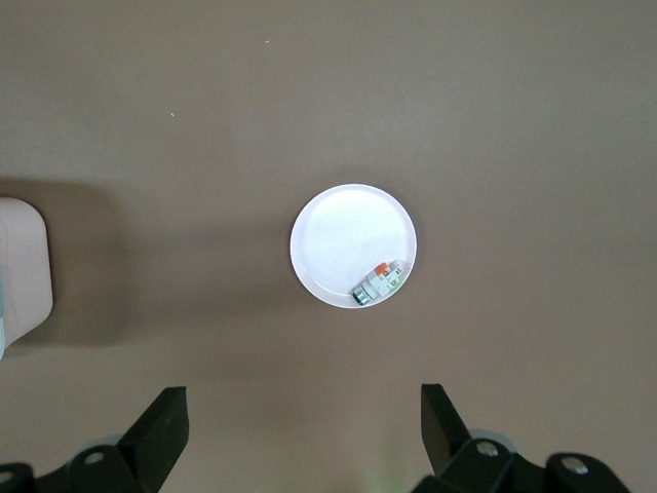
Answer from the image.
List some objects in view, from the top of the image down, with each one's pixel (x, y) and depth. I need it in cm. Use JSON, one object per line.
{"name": "white round plate", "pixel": [346, 231], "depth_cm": 59.3}
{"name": "small white bottle", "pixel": [385, 278], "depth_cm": 57.1}
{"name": "white plastic container", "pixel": [26, 292], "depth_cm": 53.2}

